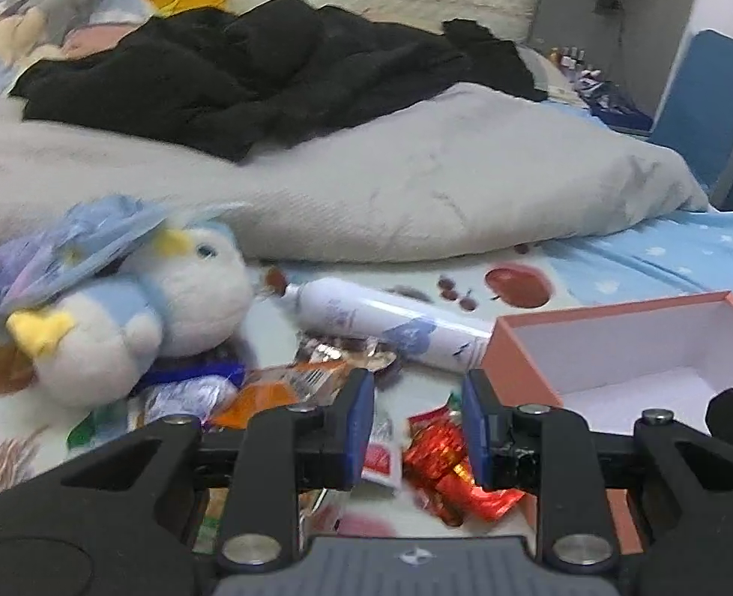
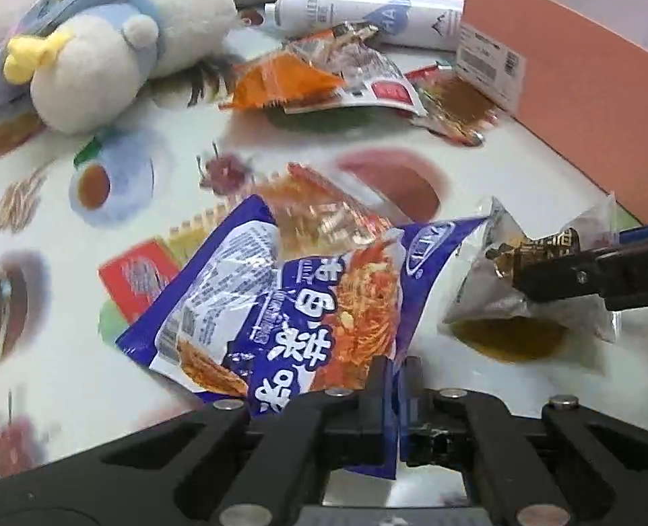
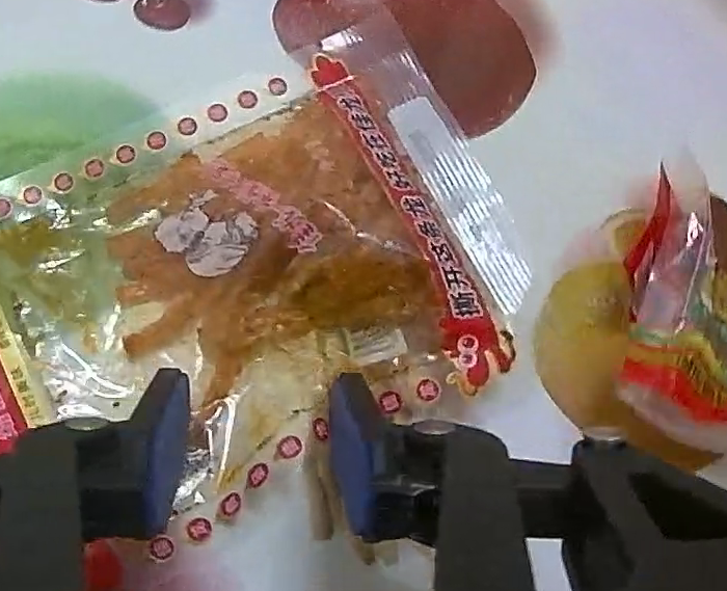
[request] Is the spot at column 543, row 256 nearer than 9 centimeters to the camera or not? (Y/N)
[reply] N
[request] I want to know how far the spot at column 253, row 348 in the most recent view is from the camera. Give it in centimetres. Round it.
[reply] 17 centimeters
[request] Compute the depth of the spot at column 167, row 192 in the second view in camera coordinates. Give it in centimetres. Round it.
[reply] 34 centimeters
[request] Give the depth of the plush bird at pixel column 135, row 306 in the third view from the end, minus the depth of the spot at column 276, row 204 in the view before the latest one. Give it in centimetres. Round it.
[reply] 12 centimeters
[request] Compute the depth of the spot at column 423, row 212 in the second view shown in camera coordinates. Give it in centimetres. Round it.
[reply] 32 centimeters
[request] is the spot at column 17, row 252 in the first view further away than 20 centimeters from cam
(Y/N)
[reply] Y
